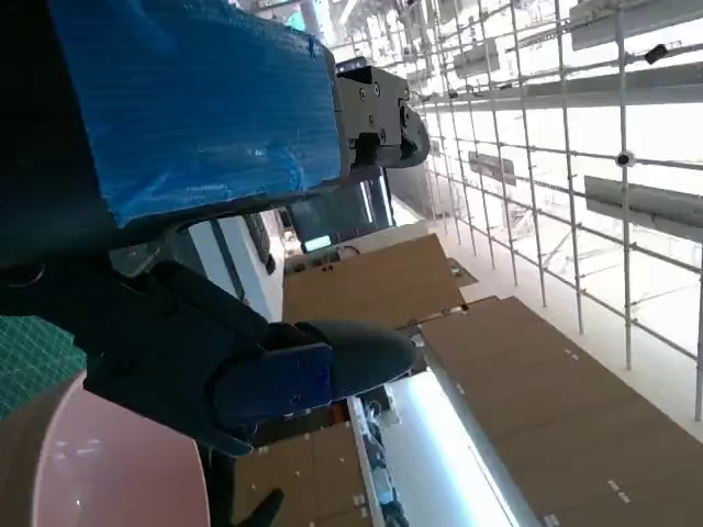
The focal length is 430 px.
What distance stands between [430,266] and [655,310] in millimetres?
1593

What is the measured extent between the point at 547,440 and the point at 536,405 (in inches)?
9.72

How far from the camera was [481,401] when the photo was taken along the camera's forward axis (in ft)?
8.42

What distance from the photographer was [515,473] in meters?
2.11

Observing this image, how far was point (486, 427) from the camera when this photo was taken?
239.2cm

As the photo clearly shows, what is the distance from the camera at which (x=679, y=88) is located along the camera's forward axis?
224.9cm

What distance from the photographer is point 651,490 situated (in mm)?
1904

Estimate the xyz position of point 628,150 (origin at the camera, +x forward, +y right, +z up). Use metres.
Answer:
(2.750, 1.797, 0.744)

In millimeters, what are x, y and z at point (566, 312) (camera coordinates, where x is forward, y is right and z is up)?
(3498, 1764, -376)

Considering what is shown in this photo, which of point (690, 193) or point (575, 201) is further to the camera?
point (575, 201)

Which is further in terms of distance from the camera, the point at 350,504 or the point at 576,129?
the point at 576,129

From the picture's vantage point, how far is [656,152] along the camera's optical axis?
2.56 m

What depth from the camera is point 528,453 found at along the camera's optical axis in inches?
86.30

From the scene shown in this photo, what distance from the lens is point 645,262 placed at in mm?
2936

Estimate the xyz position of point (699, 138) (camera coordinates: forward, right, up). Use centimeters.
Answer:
(227.4, 186.0, 68.0)

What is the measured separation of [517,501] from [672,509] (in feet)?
2.04

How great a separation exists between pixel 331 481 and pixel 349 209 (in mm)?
1591

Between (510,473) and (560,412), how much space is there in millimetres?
502

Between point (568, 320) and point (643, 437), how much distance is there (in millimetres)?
1383

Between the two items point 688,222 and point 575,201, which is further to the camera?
point 575,201

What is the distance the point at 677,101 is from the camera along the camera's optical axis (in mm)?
2281
